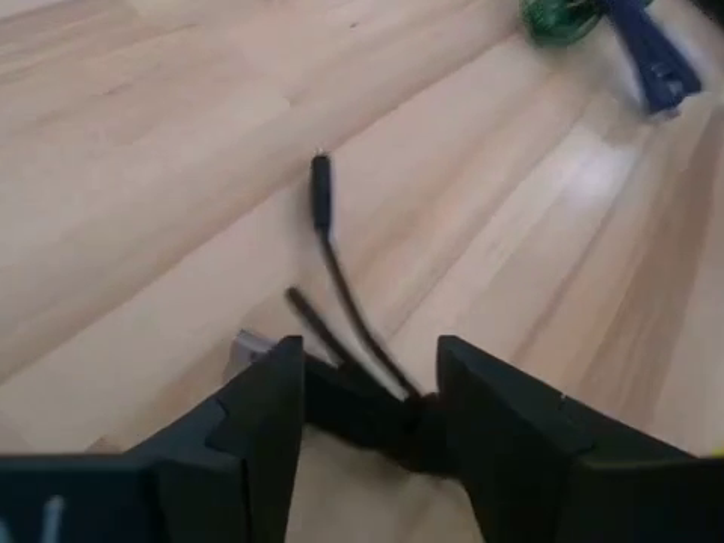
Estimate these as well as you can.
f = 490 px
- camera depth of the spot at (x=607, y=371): 180 millimeters
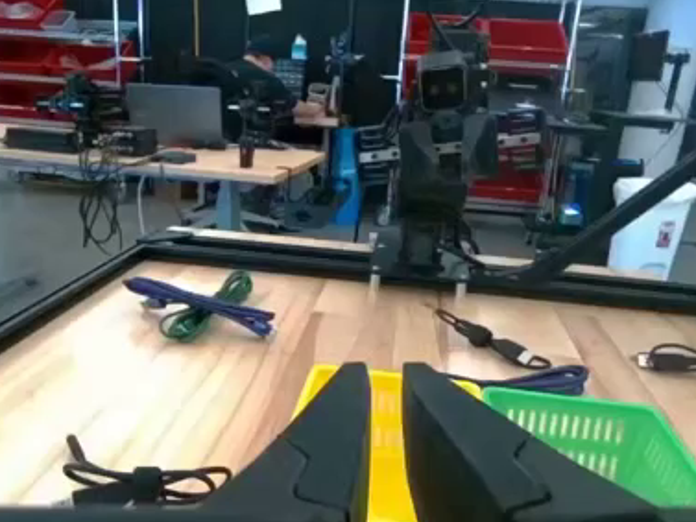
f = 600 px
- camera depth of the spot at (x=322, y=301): 687 millimeters
